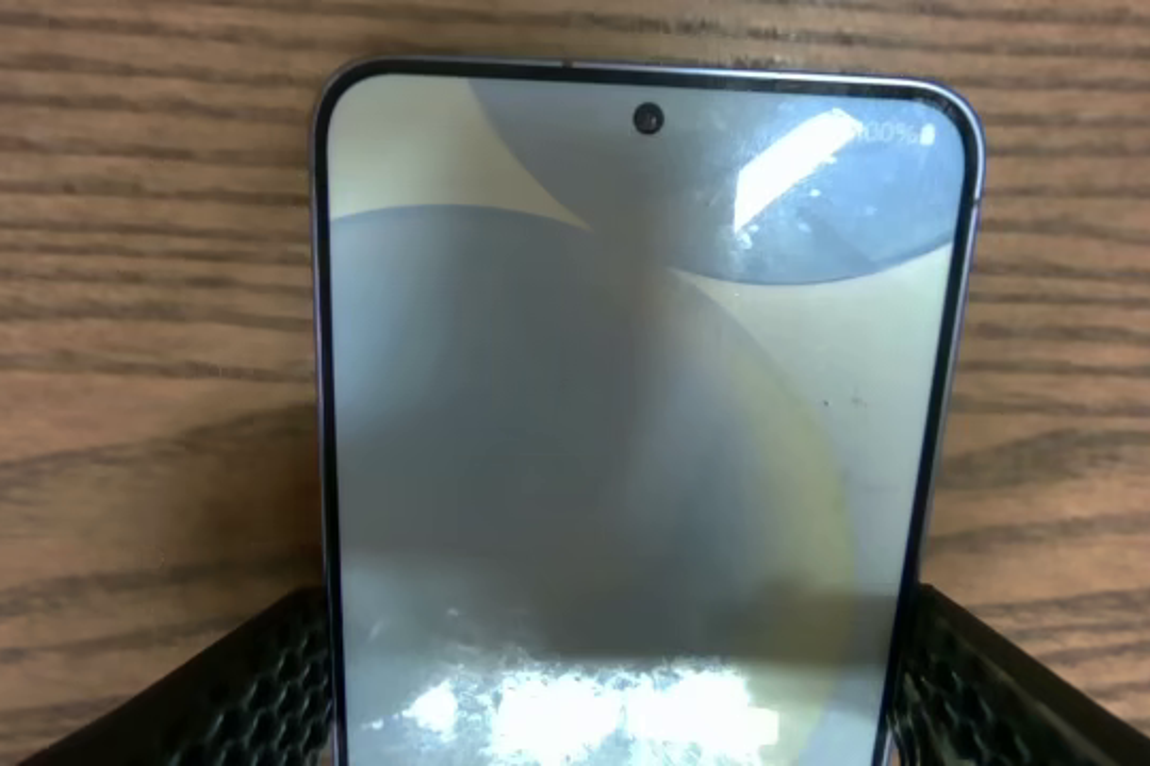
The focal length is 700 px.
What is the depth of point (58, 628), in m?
0.097
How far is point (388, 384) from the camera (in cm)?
8.0
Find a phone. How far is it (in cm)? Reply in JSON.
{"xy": [644, 252], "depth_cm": 7.7}
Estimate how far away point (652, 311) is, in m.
0.079
